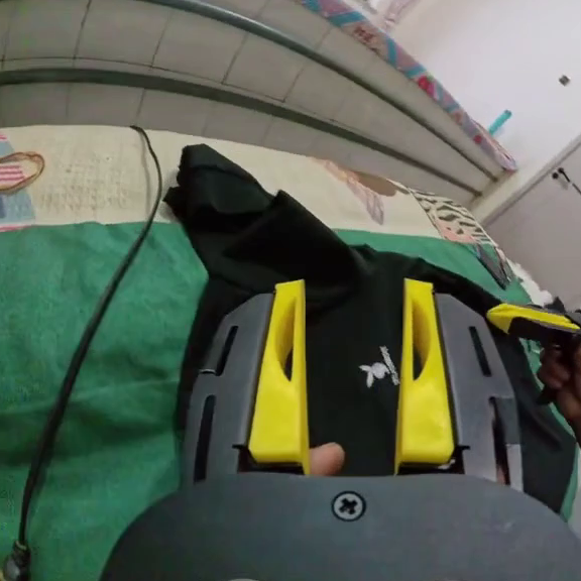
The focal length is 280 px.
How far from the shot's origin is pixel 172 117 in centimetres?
85.3

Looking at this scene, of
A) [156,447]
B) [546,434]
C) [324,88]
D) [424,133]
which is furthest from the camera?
[424,133]

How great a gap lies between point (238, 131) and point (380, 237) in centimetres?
78.6

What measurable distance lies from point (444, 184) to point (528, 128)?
130.9 cm

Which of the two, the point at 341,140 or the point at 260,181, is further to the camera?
the point at 341,140

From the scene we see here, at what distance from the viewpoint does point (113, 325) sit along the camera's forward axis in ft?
0.791

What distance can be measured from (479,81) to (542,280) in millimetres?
2306

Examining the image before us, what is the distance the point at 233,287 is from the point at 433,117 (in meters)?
1.591

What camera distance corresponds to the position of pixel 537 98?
169.9 cm

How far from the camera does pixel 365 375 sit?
0.336 meters

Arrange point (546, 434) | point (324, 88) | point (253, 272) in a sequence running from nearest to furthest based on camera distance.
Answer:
point (253, 272) → point (546, 434) → point (324, 88)

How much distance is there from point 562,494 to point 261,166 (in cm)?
101.8

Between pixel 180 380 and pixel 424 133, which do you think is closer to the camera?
pixel 180 380

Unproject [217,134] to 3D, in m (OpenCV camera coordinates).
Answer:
(-0.298, -0.575, 0.979)

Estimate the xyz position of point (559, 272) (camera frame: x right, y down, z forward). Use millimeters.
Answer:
(2509, -175, 1870)

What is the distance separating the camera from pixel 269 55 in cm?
77.7

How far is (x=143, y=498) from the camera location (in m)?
0.189

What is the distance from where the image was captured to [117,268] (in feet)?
0.890

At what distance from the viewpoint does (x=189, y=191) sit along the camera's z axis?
13.58 inches

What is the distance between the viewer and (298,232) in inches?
12.00

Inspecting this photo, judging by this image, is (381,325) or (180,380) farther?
(381,325)

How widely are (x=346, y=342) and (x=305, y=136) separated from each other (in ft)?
3.574

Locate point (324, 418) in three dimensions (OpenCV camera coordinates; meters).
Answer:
(0.032, 0.135, 0.284)
